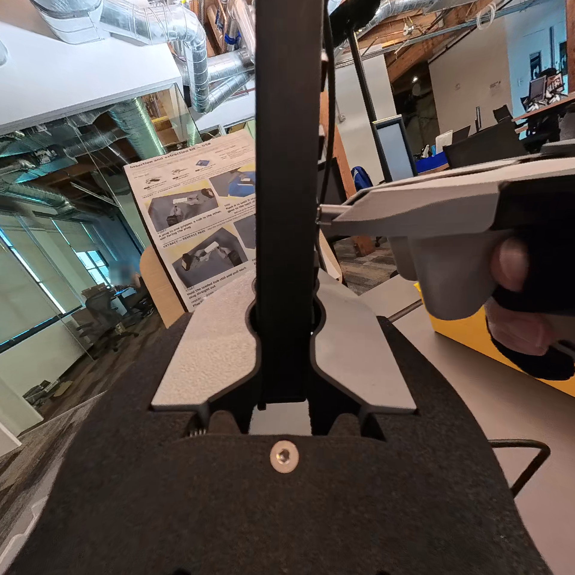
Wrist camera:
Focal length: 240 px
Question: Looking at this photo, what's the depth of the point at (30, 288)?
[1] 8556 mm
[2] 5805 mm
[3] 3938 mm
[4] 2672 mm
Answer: [3]

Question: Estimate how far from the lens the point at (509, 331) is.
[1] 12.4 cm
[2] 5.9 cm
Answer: [1]

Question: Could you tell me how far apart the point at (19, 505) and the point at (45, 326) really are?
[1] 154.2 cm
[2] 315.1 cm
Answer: [2]

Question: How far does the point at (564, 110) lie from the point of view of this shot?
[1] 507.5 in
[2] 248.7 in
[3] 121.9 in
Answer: [3]

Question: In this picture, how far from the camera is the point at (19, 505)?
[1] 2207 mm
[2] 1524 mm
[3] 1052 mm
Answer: [2]

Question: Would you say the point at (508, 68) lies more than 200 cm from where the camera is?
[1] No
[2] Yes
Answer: [2]

